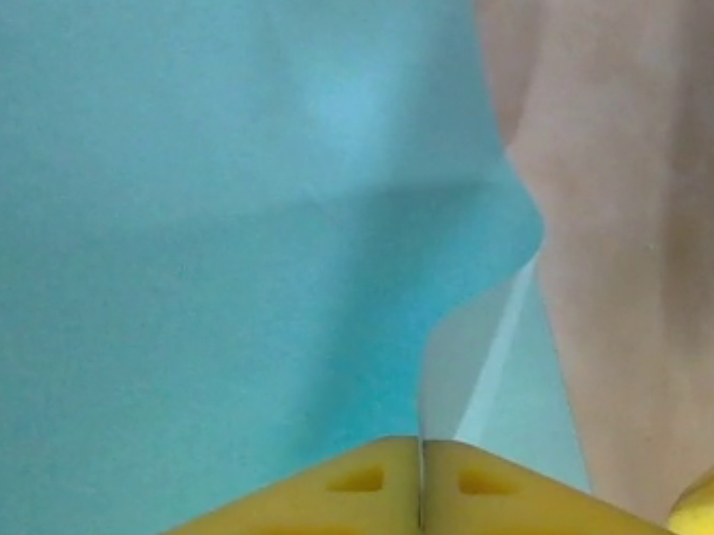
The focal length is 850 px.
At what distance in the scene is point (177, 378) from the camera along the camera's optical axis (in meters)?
0.110

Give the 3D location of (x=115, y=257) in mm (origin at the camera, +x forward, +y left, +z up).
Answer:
(106, 29, 1)

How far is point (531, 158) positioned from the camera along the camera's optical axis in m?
0.137

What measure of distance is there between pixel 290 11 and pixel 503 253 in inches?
1.96

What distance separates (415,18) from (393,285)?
0.041 m

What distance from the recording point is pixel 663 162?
0.151 m

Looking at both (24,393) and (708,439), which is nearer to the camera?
(24,393)

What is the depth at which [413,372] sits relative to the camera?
4.96 inches

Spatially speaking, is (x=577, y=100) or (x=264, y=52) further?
(x=577, y=100)

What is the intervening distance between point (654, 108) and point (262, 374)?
0.287ft

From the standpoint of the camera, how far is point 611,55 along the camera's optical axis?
0.146m

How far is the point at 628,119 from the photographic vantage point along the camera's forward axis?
0.484 ft

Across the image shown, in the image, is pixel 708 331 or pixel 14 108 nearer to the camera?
pixel 14 108

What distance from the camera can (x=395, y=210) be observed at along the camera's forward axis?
12.5 cm

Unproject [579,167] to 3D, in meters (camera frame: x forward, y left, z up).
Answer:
(0.142, -0.038, 0.017)

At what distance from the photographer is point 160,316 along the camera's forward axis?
0.109 m
